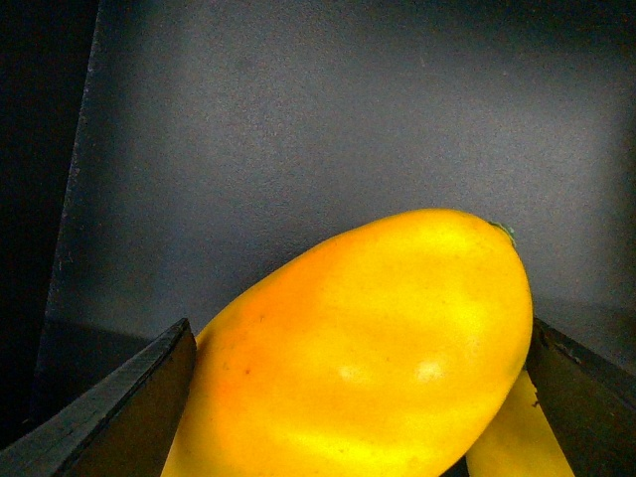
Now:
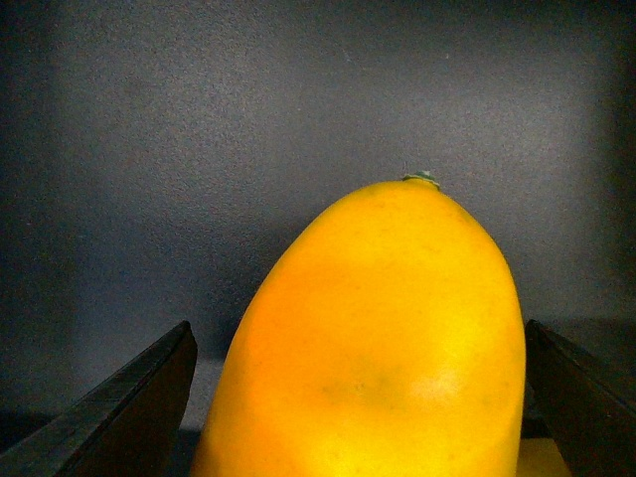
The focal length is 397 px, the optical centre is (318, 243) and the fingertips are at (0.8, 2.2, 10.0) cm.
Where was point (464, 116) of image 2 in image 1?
[513, 123]
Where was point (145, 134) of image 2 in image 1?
[247, 105]
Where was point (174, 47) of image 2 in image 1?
[281, 36]
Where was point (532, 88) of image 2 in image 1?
[572, 107]
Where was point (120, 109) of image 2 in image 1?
[229, 81]
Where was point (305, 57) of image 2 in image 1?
[388, 57]
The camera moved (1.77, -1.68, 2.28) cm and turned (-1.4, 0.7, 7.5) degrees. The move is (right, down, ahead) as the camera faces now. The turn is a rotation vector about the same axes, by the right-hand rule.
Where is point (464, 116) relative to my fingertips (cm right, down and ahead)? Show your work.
Match in image 1: (513, 123)
Lens distortion: small
With the camera's turn undone = (513, 123) rotated by (1.4, -0.7, -7.5) degrees = (491, 89)
Shift in x = 491 - 464 = 27 px
Pixels from centre = 491 - 318 = 173 px
Depth = (focal length × move right - pixels from centre × move ahead) / shift = (397 × 1.77 - 173 × 2.28) / 27 = (702.69 - 394.44) / 27 = 308.25 / 27 = 11.4 cm
Right of the camera = (x - centre x) × depth / focal length = (464 - 318) × 11.4 / 397 = 4.2 cm
Down from the camera = (y - centre y) × depth / focal length = (116 - 243) × 11.4 / 397 = -3.6 cm
From the fingertips = (right, down, depth) - fingertips = (4.2, -3.6, 11.4) - (0.8, 2.2, 10.0) = (3.4, -5.8, 1.4) cm
Between the fingers? no
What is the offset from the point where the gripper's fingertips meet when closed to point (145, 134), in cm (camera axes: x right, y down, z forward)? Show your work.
Match in image 1: (247, 105)
Lens distortion: small
With the camera's turn undone = (247, 105) rotated by (1.4, -0.7, -7.5) degrees = (223, 105)
Shift in x = 223 - 145 = 78 px
Pixels from centre = 223 - 318 = -95 px
Depth = (focal length × move right - pixels from centre × move ahead) / shift = (397 × 1.77 - (-95) × 2.28) / 78 = (702.69 - (-216.6)) / 78 = 919.29 / 78 = 11.8 cm
Right of the camera = (x - centre x) × depth / focal length = (145 - 318) × 11.8 / 397 = -5.1 cm
Down from the camera = (y - centre y) × depth / focal length = (134 - 243) × 11.8 / 397 = -3.2 cm
From the fingertips = (right, down, depth) - fingertips = (-5.1, -3.2, 11.8) - (0.8, 2.2, 10.0) = (-5.9, -5.4, 1.8) cm
Between the fingers? no
